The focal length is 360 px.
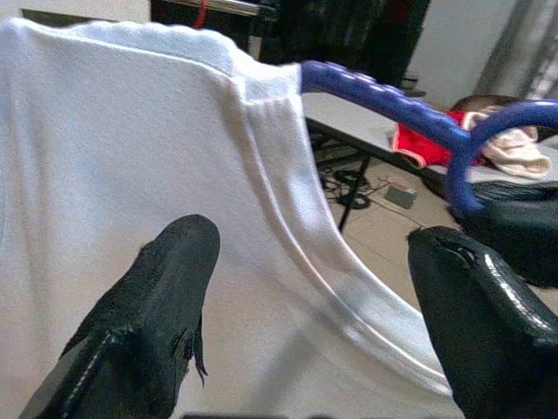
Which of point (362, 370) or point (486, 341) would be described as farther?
point (362, 370)

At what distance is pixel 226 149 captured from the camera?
0.432 ft

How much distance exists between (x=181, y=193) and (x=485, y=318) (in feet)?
0.375

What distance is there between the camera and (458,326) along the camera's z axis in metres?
0.075

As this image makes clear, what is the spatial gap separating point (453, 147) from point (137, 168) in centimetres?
12.0

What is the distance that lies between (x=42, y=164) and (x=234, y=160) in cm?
9.5

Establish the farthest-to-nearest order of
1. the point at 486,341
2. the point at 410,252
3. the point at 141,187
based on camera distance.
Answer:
the point at 141,187 → the point at 410,252 → the point at 486,341

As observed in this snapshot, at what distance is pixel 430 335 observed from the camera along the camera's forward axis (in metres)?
0.088

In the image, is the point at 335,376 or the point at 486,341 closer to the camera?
the point at 486,341

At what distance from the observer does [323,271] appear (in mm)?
141

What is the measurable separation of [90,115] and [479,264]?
14.9cm

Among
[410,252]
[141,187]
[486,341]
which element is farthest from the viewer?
[141,187]

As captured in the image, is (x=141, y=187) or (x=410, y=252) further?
(x=141, y=187)

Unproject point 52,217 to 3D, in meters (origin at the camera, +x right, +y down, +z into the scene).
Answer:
(-0.110, 0.003, 0.171)

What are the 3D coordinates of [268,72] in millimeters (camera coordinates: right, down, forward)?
(-4, -49, 123)

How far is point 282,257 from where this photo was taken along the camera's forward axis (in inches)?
5.62

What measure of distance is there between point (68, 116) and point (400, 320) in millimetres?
159

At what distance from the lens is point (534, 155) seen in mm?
754

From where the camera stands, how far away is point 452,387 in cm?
7.8

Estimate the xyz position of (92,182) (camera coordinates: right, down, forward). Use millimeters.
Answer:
(-85, -13, 160)

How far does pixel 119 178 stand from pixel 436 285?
133 mm

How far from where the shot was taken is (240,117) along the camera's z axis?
125mm

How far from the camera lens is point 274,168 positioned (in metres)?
0.128
